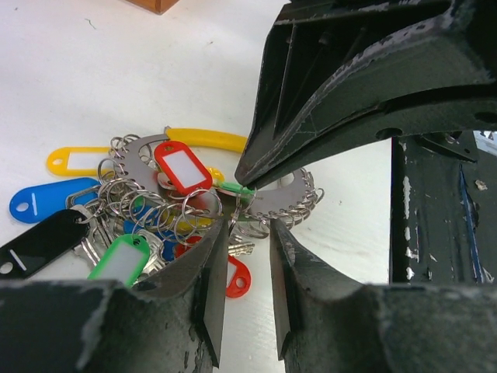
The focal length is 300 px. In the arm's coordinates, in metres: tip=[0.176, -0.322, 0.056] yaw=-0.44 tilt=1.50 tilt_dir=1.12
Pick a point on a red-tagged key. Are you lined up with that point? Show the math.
Red-tagged key: at (176, 159)
Spot straight below the gripper: (232, 258)
Gap right in the picture ≈ -0.041 m
Gap up in the picture ≈ 0.047 m
Picture right, in the arm's axes = (cos(yaw), sin(yaw)) = (cos(-0.44), sin(-0.44)) = (0.905, -0.426)
Picture up, in the arm's axes = (-sin(yaw), cos(yaw)) = (0.426, 0.905)
Move = gap right × picture right + gap up × picture up = -0.041 × (0.905, -0.426) + 0.047 × (0.426, 0.905) = (-0.017, 0.060) m
Goal = tip + move = (0.176, -0.322) + (-0.017, 0.060) = (0.159, -0.262) m
Length of the move = √((-0.017)² + 0.060²) = 0.062 m
Lined up (within 0.02 m)? 0.062 ≥ 0.02, so no
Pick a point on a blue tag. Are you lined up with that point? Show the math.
Blue tag: at (33, 203)
Spot straight below the gripper: (232, 258)
Gap right in the picture ≈ -0.117 m
Gap up in the picture ≈ 0.020 m
Picture right, in the arm's axes = (cos(yaw), sin(yaw)) = (cos(-0.44), sin(-0.44)) = (0.905, -0.426)
Picture up, in the arm's axes = (-sin(yaw), cos(yaw)) = (0.426, 0.905)
Move = gap right × picture right + gap up × picture up = -0.117 × (0.905, -0.426) + 0.020 × (0.426, 0.905) = (-0.097, 0.068) m
Goal = tip + move = (0.176, -0.322) + (-0.097, 0.068) = (0.079, -0.254) m
Length of the move = √((-0.097)² + 0.068²) = 0.118 m
Lined up (within 0.02 m)? 0.118 ≥ 0.02, so no
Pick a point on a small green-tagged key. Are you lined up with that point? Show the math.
Small green-tagged key: at (123, 262)
Spot straight below the gripper: (232, 258)
Gap right in the picture ≈ -0.061 m
Gap up in the picture ≈ -0.010 m
Picture right, in the arm's axes = (cos(yaw), sin(yaw)) = (cos(-0.44), sin(-0.44)) = (0.905, -0.426)
Picture up, in the arm's axes = (-sin(yaw), cos(yaw)) = (0.426, 0.905)
Move = gap right × picture right + gap up × picture up = -0.061 × (0.905, -0.426) + (-0.010) × (0.426, 0.905) = (-0.059, 0.017) m
Goal = tip + move = (0.176, -0.322) + (-0.059, 0.017) = (0.117, -0.305) m
Length of the move = √((-0.059)² + 0.017²) = 0.061 m
Lined up (within 0.02 m)? 0.061 ≥ 0.02, so no
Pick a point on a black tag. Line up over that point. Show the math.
Black tag: at (42, 244)
Spot straight below the gripper: (232, 258)
Gap right in the picture ≈ -0.103 m
Gap up in the picture ≈ -0.003 m
Picture right, in the arm's axes = (cos(yaw), sin(yaw)) = (cos(-0.44), sin(-0.44)) = (0.905, -0.426)
Picture up, in the arm's axes = (-sin(yaw), cos(yaw)) = (0.426, 0.905)
Move = gap right × picture right + gap up × picture up = -0.103 × (0.905, -0.426) + (-0.003) × (0.426, 0.905) = (-0.094, 0.041) m
Goal = tip + move = (0.176, -0.322) + (-0.094, 0.041) = (0.082, -0.281) m
Length of the move = √((-0.094)² + 0.041²) = 0.103 m
Already lined up (within 0.02 m)? 0.103 ≥ 0.02, so no
